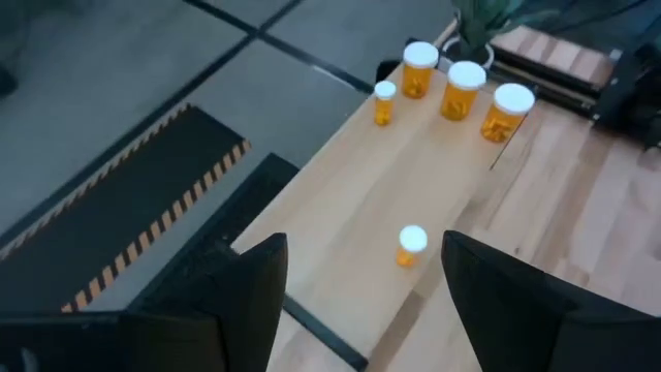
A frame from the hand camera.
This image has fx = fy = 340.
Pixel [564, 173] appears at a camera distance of 58.2 centimeters.
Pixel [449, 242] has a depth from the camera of 10.2 centimeters.
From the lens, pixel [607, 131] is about 61.8 centimeters away.
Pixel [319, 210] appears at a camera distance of 41.0 centimeters.
